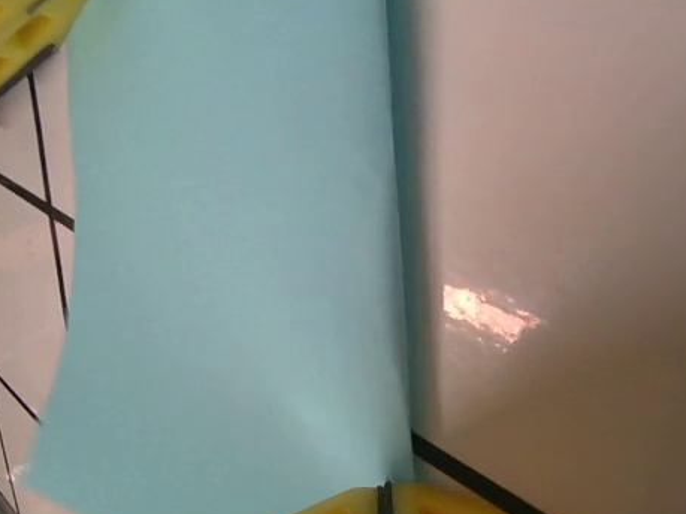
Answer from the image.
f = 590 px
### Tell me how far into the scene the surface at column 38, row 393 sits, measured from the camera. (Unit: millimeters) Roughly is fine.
I'd estimate 224 mm.

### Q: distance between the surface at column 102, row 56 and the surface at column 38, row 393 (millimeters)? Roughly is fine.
They're about 149 mm apart.

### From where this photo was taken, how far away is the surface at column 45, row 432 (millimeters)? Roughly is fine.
Around 230 mm.

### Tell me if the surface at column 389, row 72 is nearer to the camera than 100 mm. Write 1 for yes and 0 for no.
1

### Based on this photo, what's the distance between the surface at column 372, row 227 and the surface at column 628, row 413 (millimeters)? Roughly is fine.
Just about 41 mm.

